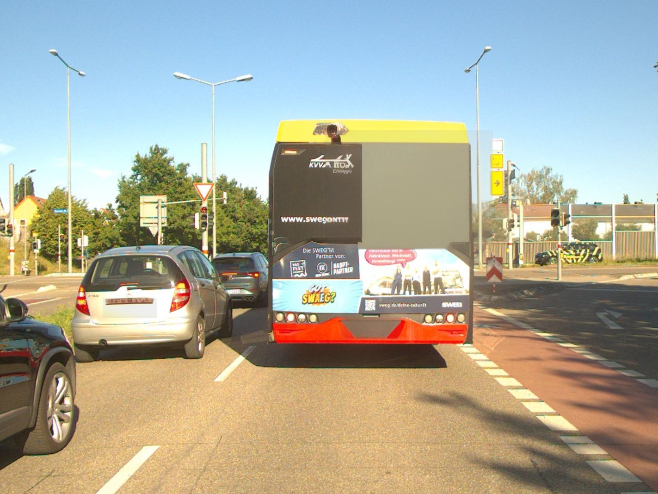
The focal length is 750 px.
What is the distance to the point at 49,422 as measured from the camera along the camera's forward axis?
558 cm

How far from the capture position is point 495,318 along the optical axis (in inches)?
647

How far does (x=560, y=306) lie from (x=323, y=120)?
42.2 feet

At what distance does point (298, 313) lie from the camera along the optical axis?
29.8ft

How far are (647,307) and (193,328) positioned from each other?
44.7ft

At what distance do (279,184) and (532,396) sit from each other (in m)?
3.77

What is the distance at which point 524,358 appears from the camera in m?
10.6

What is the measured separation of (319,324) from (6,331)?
4.31 meters

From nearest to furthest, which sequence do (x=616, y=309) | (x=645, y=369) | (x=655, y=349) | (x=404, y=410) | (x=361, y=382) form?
1. (x=404, y=410)
2. (x=361, y=382)
3. (x=645, y=369)
4. (x=655, y=349)
5. (x=616, y=309)

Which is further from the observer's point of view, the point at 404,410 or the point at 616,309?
the point at 616,309

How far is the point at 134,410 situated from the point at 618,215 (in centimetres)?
6331

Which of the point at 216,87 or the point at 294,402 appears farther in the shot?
the point at 216,87

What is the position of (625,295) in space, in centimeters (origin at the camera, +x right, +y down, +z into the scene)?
(957, 149, 2357)

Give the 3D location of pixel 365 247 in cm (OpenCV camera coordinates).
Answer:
(45, 0, 903)

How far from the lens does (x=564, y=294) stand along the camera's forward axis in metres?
24.3

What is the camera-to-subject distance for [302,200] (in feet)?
29.7

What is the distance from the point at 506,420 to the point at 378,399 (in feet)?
4.76

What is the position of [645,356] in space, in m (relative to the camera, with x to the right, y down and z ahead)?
(4.66, 1.54, 10.74)

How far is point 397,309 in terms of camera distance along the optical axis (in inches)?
354

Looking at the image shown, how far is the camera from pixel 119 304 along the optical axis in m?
10.5

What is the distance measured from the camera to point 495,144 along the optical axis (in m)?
30.5

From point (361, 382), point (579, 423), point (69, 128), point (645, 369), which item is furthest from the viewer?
point (69, 128)

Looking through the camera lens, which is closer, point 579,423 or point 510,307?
point 579,423
